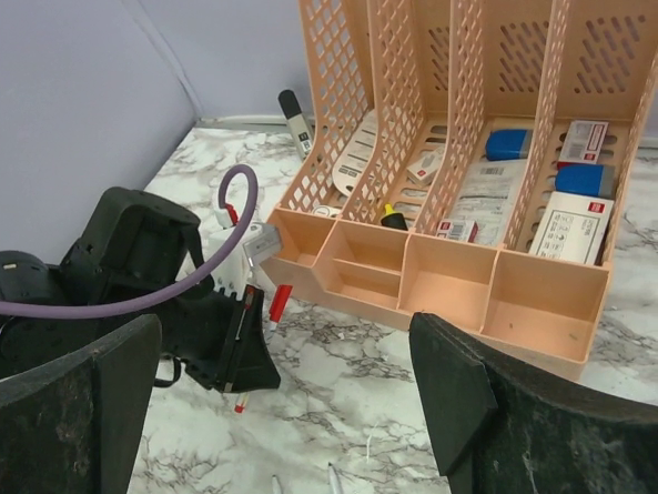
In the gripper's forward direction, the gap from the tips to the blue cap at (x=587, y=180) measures 27.4cm.
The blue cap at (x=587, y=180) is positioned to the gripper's right.
